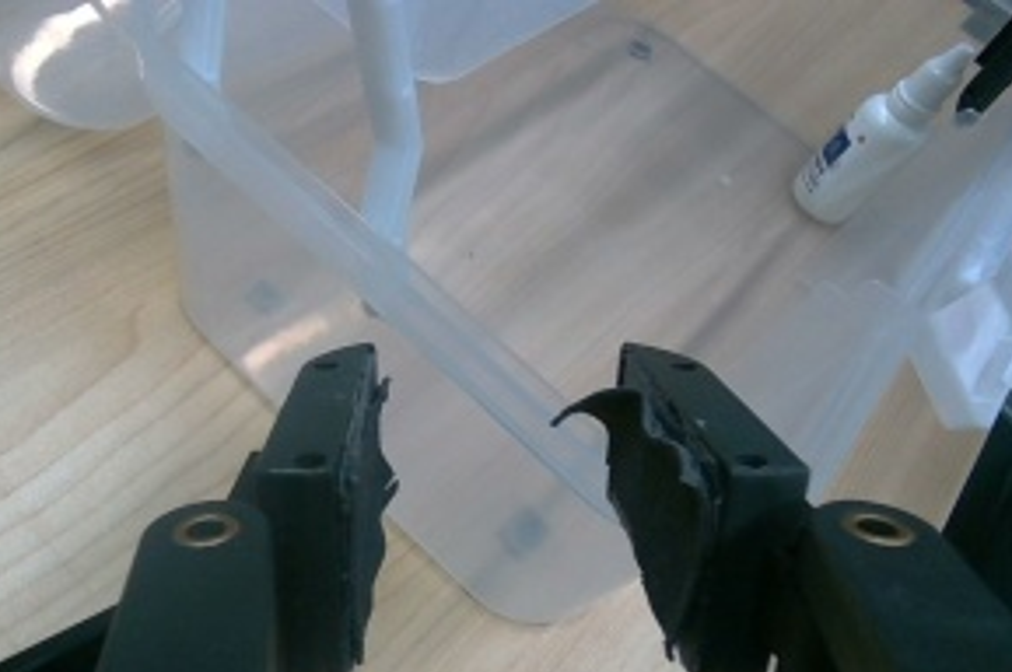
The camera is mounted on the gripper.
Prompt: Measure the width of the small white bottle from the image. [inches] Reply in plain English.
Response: 1.2 inches, roughly.

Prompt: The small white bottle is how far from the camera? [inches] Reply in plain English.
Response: Its depth is about 12.5 inches.

